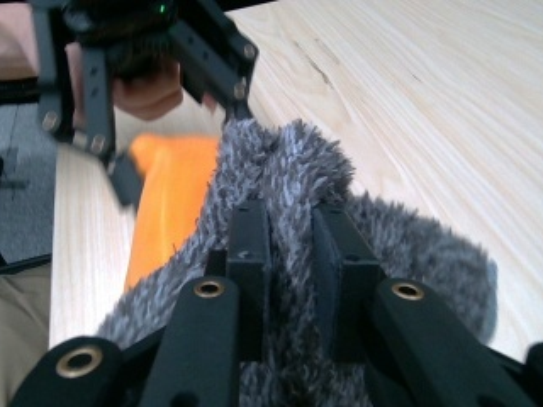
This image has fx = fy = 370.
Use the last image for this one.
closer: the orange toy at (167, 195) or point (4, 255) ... the orange toy at (167, 195)
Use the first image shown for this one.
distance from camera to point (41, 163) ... 126.9 centimetres
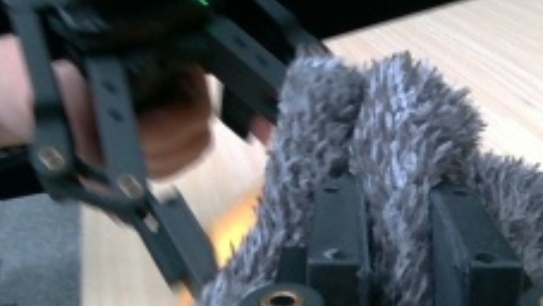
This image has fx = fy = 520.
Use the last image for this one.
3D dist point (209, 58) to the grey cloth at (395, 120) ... 10.9 centimetres
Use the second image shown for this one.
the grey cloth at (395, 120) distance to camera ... 9.4 centimetres
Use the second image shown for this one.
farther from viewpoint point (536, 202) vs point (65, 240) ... point (65, 240)
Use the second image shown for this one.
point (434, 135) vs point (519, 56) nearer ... point (434, 135)
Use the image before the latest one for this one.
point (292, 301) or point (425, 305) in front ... point (425, 305)
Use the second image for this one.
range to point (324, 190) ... 9.3 centimetres
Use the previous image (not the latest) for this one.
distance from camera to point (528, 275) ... 23.2 centimetres
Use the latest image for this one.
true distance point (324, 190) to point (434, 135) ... 2.3 centimetres
